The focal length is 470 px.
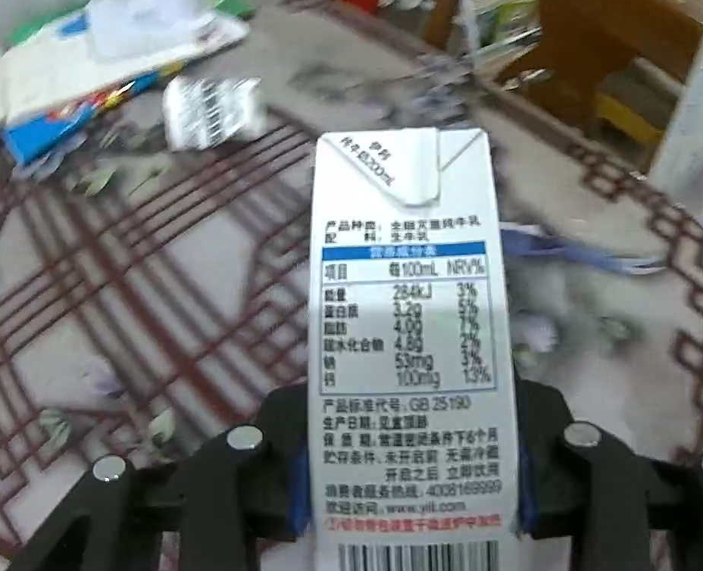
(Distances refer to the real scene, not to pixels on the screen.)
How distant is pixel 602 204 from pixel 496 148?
0.401 ft

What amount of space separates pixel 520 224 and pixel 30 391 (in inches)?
15.68

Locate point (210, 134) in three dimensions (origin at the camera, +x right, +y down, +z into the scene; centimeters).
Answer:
(-12.2, -12.4, 36.8)

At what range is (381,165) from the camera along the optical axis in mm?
94

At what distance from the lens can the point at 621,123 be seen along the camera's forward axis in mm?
1603

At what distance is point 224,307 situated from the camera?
0.301m

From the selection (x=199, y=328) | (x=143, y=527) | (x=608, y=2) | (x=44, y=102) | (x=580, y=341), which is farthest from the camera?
(x=608, y=2)

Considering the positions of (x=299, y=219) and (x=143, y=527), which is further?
(x=299, y=219)

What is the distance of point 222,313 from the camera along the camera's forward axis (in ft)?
0.981

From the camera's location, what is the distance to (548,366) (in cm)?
30.4

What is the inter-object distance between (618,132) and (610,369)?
199.5cm

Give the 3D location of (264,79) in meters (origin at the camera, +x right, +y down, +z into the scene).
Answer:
(-0.096, -0.211, 0.449)

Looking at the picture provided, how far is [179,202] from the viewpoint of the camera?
0.345 metres

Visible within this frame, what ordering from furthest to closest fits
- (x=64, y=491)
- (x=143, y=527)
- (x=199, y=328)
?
1. (x=199, y=328)
2. (x=64, y=491)
3. (x=143, y=527)

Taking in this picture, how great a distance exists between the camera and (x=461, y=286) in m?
0.085

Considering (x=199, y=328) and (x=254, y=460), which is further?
(x=199, y=328)

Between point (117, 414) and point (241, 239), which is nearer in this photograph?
point (117, 414)

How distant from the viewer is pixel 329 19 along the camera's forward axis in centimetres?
55.3

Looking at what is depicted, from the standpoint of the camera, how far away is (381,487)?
0.256 ft

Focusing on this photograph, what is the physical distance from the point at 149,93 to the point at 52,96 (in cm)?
10.6

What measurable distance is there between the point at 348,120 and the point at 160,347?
0.273m

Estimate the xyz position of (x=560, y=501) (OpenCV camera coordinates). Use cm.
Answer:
(3.4, 3.8, 6.8)
